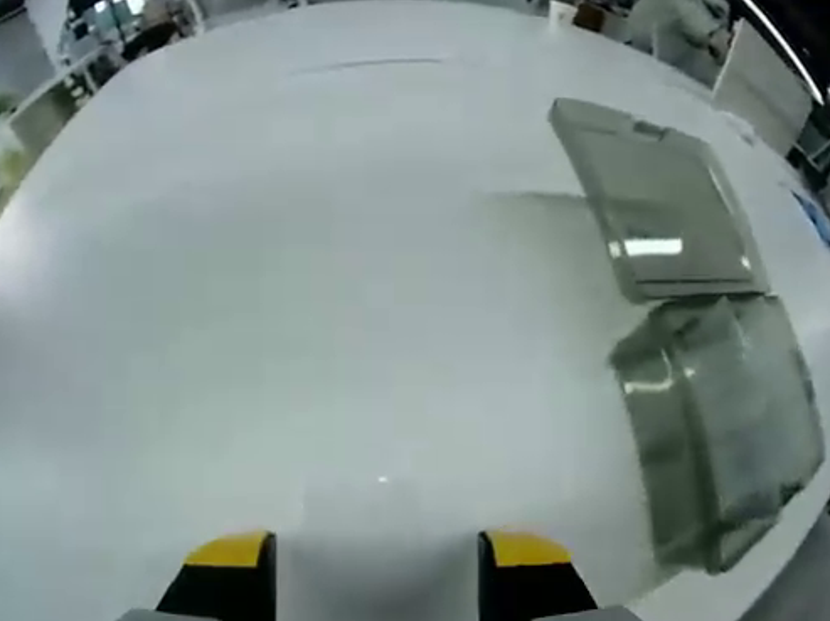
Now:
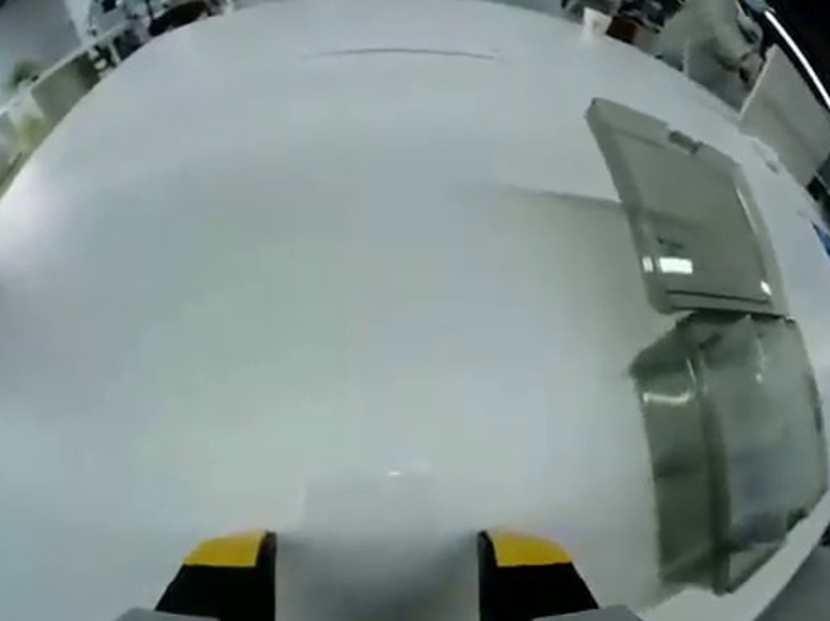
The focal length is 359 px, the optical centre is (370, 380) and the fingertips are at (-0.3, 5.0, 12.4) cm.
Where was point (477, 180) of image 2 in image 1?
[450, 189]
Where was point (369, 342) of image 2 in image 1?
[354, 354]
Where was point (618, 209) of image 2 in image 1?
[585, 204]
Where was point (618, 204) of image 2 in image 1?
[584, 199]
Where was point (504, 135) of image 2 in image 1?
[474, 141]
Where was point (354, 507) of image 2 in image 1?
[349, 512]
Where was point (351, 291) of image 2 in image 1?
[334, 306]
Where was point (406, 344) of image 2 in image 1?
[389, 354]
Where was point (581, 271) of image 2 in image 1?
[555, 269]
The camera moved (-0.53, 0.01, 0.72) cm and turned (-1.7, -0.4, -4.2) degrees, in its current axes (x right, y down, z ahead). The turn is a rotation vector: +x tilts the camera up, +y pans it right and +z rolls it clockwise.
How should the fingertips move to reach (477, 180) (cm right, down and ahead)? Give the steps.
In image 1: (450, 189)
Lens distortion: too large to triangulate
Estimated depth ≈ 18.2 cm
Right of the camera ≈ 6.3 cm
Down from the camera ≈ -11.8 cm
Offset = (right, down, depth) − fingertips = (6.3, -11.8, 18.2) − (-0.3, 5.0, 12.4) = (6.6, -16.8, 5.8) cm
Would closing now pinch that exact spot? no
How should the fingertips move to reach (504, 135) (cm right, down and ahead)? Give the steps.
In image 1: (474, 141)
Lens distortion: too large to triangulate
Estimated depth ≈ 20.2 cm
Right of the camera ≈ 9.7 cm
Down from the camera ≈ -17.8 cm
Offset = (right, down, depth) − fingertips = (9.7, -17.8, 20.2) − (-0.3, 5.0, 12.4) = (10.0, -22.8, 7.8) cm
Would closing now pinch that exact spot? no
